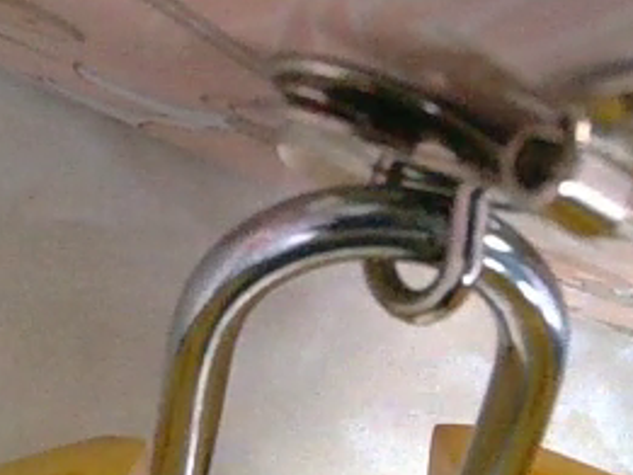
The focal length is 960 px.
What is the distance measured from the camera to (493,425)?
0.070 m

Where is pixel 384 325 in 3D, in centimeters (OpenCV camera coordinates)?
(0.9, 1.2, 13.1)

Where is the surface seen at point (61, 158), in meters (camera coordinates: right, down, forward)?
(-0.027, -0.008, 0.099)

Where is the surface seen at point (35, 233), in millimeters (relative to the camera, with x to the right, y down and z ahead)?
(-29, 0, 99)

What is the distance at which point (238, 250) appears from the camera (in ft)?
0.210

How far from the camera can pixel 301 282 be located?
0.398ft

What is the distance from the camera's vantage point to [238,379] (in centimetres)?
11.7

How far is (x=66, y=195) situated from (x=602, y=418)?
104mm

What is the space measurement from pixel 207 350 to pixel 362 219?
0.015m

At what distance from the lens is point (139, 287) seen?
107 millimetres

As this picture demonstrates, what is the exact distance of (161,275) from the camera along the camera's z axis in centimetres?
10.9

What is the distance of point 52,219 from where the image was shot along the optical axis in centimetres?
10.0

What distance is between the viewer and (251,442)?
0.393 ft

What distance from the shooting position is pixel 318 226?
61 millimetres
